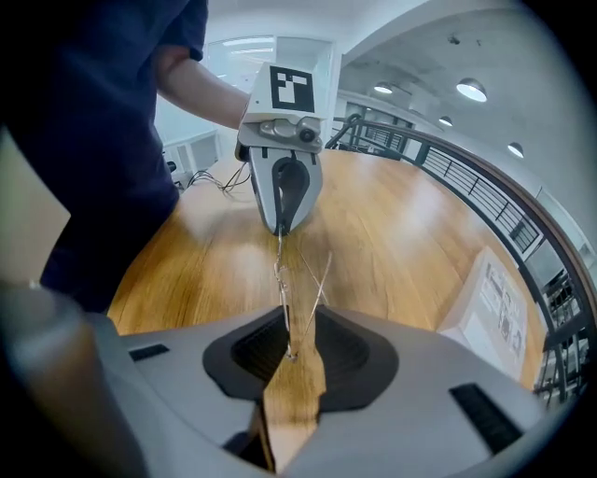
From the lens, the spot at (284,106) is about 115 mm away.
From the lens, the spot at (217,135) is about 1690 mm away.
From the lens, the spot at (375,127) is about 1170 mm away.
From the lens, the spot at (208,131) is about 1560 mm away.
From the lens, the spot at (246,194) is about 272 mm away.
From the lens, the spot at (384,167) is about 500 mm away.
